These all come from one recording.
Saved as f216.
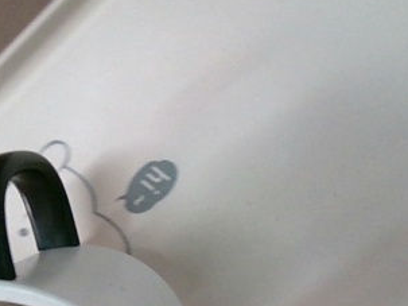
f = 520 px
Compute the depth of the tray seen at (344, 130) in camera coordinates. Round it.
Around 0.23 m.
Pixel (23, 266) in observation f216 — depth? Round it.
Around 0.14 m.
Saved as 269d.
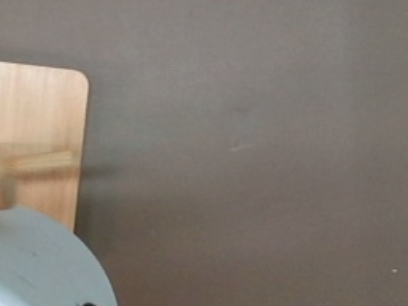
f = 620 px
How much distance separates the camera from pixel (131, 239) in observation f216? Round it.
Around 0.23 m.
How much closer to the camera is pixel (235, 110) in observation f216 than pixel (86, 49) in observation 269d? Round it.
0.26 m.
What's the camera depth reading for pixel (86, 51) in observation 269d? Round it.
Around 0.48 m.
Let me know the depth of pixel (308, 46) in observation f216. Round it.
Around 0.23 m.
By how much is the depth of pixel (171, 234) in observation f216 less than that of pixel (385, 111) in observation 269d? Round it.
0.29 m.
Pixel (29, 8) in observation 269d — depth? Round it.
Around 0.48 m.
